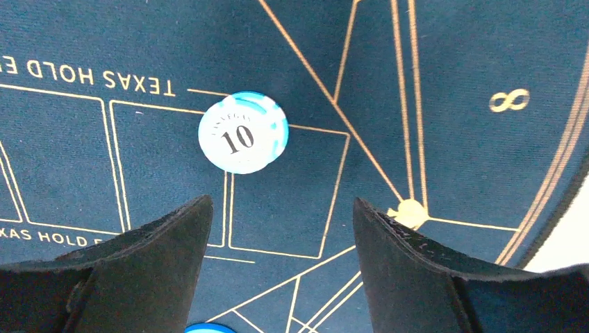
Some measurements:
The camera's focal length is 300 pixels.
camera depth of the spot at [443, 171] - 0.165 m
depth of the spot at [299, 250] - 0.194 m
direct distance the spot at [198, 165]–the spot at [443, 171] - 0.136 m
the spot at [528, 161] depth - 0.161 m
